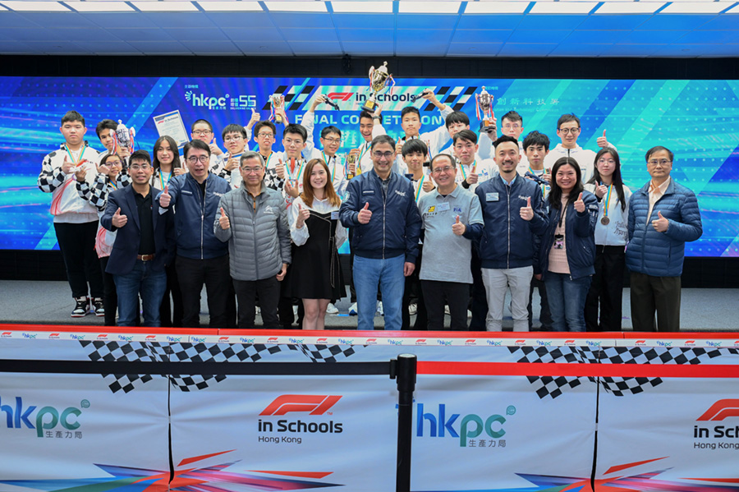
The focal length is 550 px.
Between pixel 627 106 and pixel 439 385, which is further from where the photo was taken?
pixel 627 106

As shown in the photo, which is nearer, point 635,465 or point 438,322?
point 635,465

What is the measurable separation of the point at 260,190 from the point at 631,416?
111 inches

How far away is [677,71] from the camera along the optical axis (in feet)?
24.6

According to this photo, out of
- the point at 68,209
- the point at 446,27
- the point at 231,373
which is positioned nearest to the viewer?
the point at 231,373

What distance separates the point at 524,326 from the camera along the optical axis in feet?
12.7

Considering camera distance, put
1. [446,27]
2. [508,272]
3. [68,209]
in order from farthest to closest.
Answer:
[446,27] → [68,209] → [508,272]

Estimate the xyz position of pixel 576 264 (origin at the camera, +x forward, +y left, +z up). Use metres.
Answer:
(3.87, -1.44, -0.13)

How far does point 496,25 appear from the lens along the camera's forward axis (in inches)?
243

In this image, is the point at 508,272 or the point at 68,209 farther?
the point at 68,209

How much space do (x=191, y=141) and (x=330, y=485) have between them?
2863mm

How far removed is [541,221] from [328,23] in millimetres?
3671

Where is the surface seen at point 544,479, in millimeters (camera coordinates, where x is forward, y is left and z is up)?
(2131, -674, -897)

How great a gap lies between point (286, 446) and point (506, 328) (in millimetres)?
3031

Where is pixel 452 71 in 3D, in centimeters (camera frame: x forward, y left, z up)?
(752, -113, 238)

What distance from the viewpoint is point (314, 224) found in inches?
159

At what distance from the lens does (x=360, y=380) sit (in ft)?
6.91

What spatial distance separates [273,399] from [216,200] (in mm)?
2295

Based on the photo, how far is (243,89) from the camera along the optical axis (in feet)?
24.5

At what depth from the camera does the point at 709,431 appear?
2.09 metres

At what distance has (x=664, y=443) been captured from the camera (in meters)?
2.10

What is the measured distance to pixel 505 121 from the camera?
222 inches

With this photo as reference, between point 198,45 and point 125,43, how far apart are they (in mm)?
911
